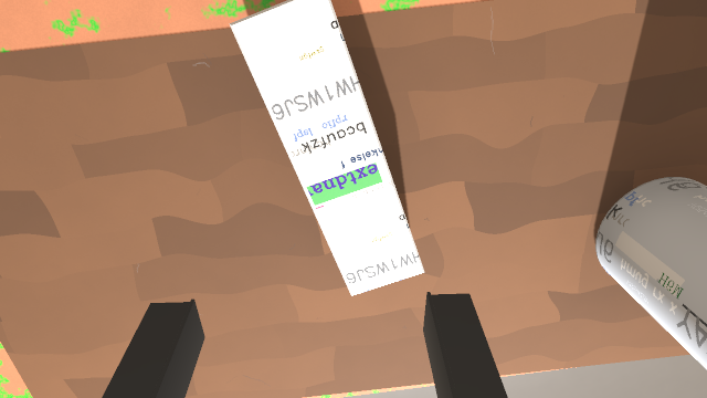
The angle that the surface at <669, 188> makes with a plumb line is 0 deg.
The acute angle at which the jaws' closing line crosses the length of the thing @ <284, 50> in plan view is 71 deg.
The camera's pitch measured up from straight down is 25 deg.
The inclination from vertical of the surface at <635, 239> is 0 deg.
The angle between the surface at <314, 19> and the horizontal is 0 deg.
